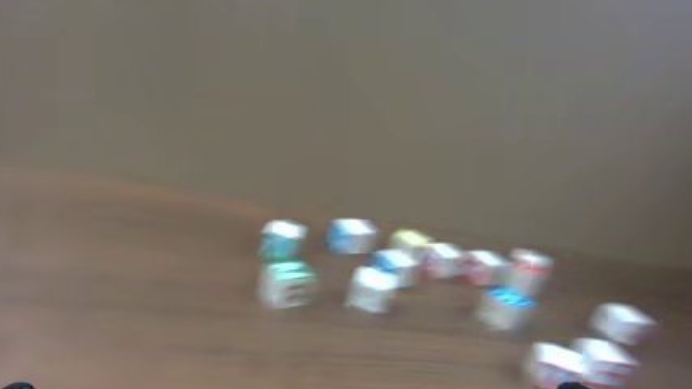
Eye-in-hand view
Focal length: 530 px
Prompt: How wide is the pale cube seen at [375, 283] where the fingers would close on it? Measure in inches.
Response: 1.6

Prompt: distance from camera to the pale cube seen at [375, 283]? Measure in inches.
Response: 18.8

